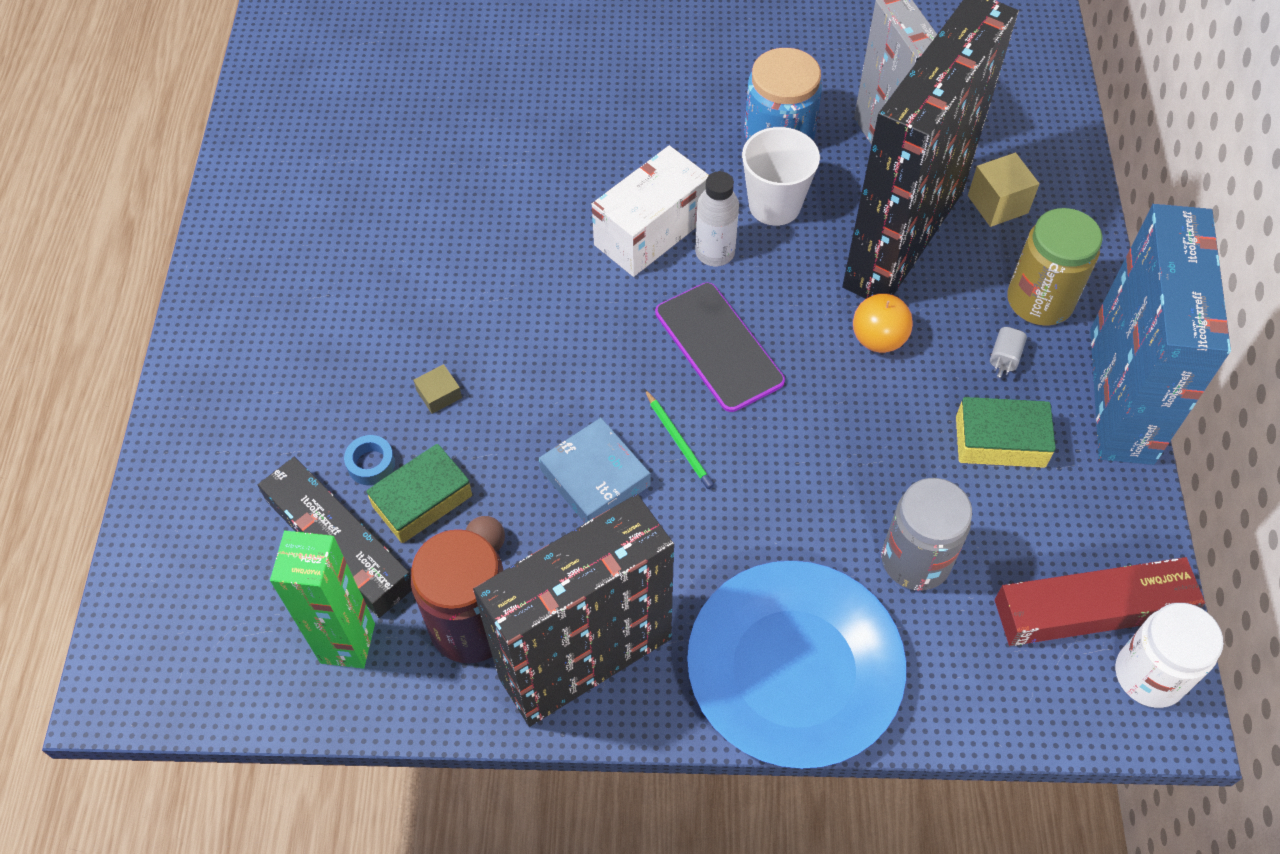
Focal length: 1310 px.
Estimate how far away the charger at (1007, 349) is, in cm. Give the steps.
True span ≈ 5.5 cm
Endpoints: (998, 377), (1014, 329)
Span in pixels = √((1014 - 998)² + (377 - 329)²) = 51 px
Distance = focal length × true span / span in pixels = 1310 × 5.5 / 51 = 141.3 cm
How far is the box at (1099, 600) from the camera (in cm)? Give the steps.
True span ≈ 19.1 cm
Endpoints: (1000, 616), (1198, 586)
Span in pixels = √((1198 - 1000)² + (616 - 586)²) = 200 px
Distance = focal length × true span / span in pixels = 1310 × 19.1 / 200 = 125.1 cm
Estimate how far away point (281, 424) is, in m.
1.388
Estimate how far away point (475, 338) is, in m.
1.443
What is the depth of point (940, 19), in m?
1.694
